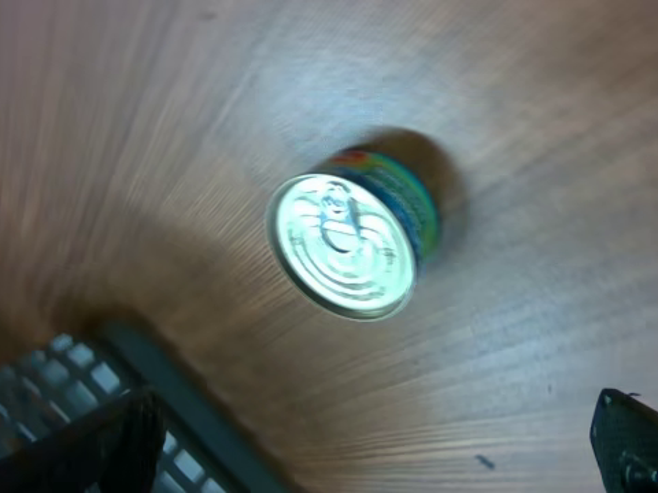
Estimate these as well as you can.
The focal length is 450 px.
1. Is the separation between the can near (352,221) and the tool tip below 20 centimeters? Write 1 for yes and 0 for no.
1
